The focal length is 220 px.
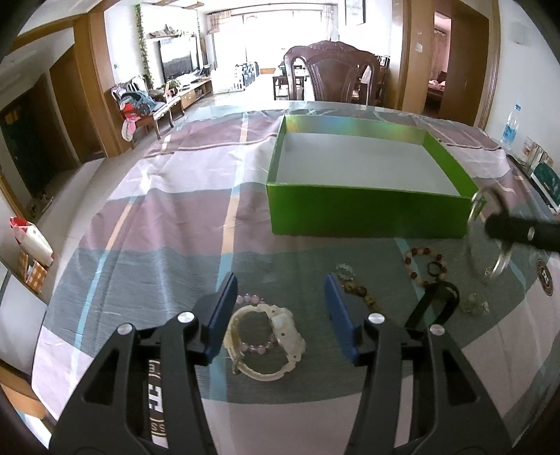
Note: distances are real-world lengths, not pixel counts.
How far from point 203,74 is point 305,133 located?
531.9cm

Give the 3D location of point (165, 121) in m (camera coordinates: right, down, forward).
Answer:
(-1.825, -1.592, 2.794)

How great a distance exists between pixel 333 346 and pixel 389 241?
0.467 feet

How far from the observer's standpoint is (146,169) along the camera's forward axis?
384mm

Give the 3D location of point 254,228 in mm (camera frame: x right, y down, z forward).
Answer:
(-30, 7, 260)

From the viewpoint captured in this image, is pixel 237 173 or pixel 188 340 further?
pixel 237 173

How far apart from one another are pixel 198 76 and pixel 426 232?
5.279 m

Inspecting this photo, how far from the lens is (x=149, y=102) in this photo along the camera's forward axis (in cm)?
214.8

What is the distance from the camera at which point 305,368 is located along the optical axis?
0.494ft

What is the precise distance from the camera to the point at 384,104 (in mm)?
2089

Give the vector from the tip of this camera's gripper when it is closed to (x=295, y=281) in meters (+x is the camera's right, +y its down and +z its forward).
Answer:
(0.015, 0.025, 0.080)

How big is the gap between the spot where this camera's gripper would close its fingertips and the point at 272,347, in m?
0.082

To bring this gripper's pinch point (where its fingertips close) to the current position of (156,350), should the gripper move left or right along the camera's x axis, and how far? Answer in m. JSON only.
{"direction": "left", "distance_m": 0.046}

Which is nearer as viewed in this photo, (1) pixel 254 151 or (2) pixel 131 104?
(1) pixel 254 151

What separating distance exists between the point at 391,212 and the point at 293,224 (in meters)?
0.108

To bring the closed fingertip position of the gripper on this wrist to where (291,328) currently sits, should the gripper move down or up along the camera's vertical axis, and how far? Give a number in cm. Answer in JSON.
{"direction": "down", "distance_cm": 4.4}

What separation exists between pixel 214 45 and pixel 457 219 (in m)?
6.137

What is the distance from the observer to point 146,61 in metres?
2.295

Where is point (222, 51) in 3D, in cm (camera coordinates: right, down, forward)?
(-146.6, -436.1, 407.1)

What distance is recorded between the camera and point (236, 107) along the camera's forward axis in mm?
622

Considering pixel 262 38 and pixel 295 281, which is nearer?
pixel 295 281

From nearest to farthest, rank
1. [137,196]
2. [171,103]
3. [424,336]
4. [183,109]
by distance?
[424,336], [137,196], [171,103], [183,109]

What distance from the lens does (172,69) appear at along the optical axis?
3032 mm

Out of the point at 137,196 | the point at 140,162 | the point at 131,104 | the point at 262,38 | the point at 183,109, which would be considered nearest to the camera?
the point at 137,196

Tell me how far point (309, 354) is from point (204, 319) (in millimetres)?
125

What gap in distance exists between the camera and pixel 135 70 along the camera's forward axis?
2.180m

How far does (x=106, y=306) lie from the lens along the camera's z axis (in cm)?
18.4
